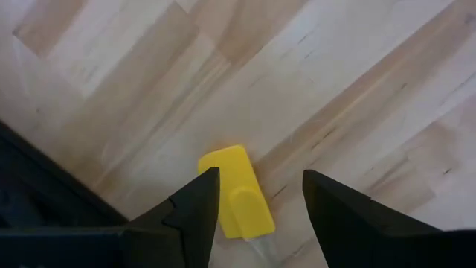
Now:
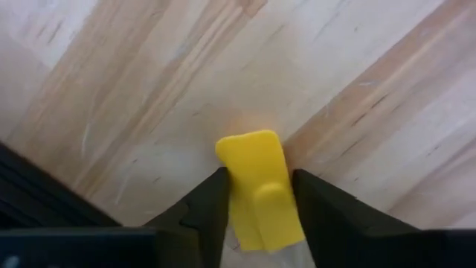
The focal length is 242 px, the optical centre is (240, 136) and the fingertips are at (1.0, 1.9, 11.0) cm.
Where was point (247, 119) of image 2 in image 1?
[229, 140]
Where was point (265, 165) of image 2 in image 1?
[237, 173]
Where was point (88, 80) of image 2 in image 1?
[113, 108]
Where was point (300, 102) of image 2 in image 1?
[271, 131]
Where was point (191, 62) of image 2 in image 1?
[191, 99]
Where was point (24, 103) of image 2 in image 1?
[61, 122]
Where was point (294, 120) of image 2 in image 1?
[265, 144]
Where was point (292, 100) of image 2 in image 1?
[264, 129]
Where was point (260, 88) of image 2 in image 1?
[241, 119]
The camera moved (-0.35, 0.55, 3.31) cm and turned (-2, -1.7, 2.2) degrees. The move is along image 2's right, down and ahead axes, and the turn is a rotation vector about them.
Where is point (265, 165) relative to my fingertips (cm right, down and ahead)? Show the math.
Same point in image 1: (237, 173)
Lens distortion: small, but the shift is too small to rely on once the turn is undone
Depth by eye ≈ 9.6 cm
Right of the camera = (x - centre x) · depth / focal length = (265 - 240) · 9.6 / 242 = 1.0 cm
Down from the camera = (y - centre y) · depth / focal length = (165 - 136) · 9.6 / 242 = 1.2 cm
From the fingertips = (right, down, depth) - fingertips = (1.0, 1.2, 9.6) - (1.0, 1.9, 11.0) = (0.0, -0.7, -1.4) cm
Is that point where the fingertips would close? maybe
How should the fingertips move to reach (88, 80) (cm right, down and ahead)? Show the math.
Same point in image 1: (113, 108)
Lens distortion: small
With the camera's turn undone = (113, 108) rotated by (2, 1.7, -2.2) degrees = (120, 105)
Shift in x = 120 - 88 = 32 px
Pixels from centre = 120 - 240 = -120 px
Depth = (focal length · move right - pixels from centre · move ahead) / shift = (242 · (-0.35) - (-120) · 3.31) / 32 = (-84.7 - (-397.2)) / 32 = 312.5 / 32 = 9.8 cm
Right of the camera = (x - centre x) · depth / focal length = (88 - 240) · 9.8 / 242 = -6.2 cm
Down from the camera = (y - centre y) · depth / focal length = (80 - 136) · 9.8 / 242 = -2.3 cm
From the fingertips = (right, down, depth) - fingertips = (-6.2, -2.3, 9.8) - (1.0, 1.9, 11.0) = (-7.2, -4.2, -1.2) cm
Is that point where the fingertips would close? no
